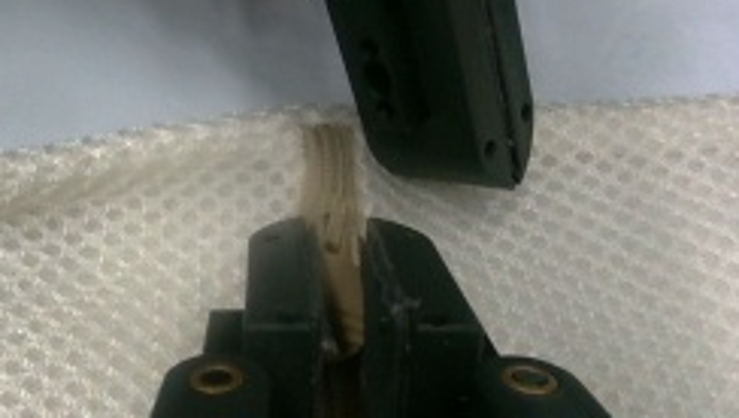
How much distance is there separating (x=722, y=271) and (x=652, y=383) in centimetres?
2.6

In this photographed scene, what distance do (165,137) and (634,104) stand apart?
94 millimetres

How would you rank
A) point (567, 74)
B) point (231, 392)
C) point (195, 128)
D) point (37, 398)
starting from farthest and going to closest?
point (567, 74) > point (195, 128) > point (37, 398) > point (231, 392)

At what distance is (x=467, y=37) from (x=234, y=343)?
0.055 m

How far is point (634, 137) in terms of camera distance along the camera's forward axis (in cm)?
13.8

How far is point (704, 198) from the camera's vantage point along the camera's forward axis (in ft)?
0.445

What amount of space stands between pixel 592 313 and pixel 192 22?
0.320 feet

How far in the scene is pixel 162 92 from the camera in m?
0.130

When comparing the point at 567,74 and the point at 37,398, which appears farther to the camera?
the point at 567,74

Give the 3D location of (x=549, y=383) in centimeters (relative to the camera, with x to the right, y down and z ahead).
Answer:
(1.8, 1.8, 7.0)

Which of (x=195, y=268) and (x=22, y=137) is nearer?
(x=195, y=268)

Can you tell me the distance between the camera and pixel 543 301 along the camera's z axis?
0.122 meters

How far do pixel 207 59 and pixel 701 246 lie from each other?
4.00 inches

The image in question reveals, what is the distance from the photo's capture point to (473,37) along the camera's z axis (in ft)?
0.327

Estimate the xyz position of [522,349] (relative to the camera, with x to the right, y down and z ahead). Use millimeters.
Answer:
(26, 24, 117)

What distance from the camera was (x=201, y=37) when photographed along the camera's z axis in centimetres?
13.7

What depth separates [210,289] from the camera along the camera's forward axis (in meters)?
0.098

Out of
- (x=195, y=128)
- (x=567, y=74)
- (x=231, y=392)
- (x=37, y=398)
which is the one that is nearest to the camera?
(x=231, y=392)

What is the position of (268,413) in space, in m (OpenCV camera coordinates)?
(-0.010, 0.020, 0.062)

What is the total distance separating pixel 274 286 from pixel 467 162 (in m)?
0.044

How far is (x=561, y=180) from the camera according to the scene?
13.2 centimetres

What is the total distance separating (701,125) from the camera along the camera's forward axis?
14.2 centimetres

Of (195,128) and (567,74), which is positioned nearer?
(195,128)
